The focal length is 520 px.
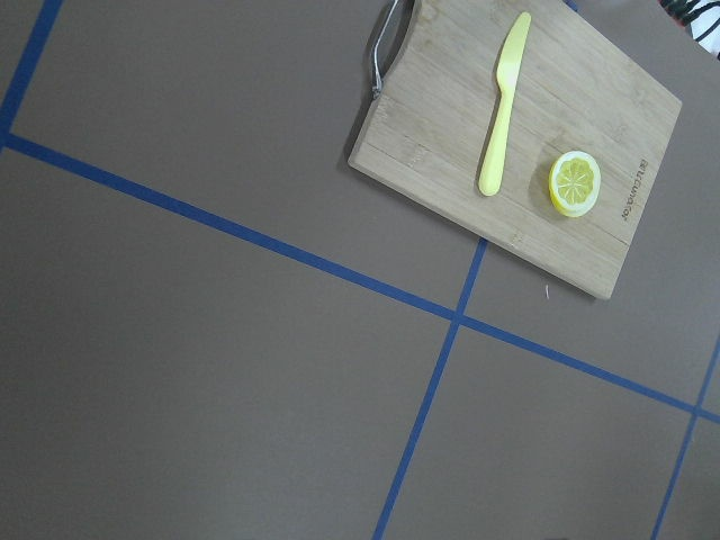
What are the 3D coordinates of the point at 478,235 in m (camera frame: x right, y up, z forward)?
(0.116, 0.037, 0.514)

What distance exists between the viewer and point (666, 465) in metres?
0.656

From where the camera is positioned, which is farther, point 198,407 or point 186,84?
point 198,407

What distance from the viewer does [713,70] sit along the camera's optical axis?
0.620 meters

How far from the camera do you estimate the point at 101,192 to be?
38.1cm

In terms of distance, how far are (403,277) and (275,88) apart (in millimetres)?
198

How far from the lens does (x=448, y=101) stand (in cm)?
46.6

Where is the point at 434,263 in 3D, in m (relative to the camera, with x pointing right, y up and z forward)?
(0.070, 0.009, 0.496)

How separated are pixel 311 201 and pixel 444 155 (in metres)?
0.129

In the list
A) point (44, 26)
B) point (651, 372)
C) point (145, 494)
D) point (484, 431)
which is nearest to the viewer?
point (44, 26)

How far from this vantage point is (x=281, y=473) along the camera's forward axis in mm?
457

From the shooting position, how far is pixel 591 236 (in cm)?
54.9

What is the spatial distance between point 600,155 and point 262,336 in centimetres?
38.8

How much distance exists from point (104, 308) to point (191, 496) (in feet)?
0.557

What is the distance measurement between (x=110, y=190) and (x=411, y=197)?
0.800ft

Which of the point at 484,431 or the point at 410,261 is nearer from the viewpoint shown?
the point at 410,261

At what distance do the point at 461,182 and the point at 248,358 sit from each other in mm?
246

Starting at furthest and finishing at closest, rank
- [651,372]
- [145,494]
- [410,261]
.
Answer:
[651,372] > [410,261] > [145,494]

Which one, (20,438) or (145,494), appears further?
(145,494)

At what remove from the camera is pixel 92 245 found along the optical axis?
1.254 ft

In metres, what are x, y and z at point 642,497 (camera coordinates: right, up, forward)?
(0.349, -0.278, 0.643)

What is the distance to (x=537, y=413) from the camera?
0.563m

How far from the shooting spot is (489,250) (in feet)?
1.706
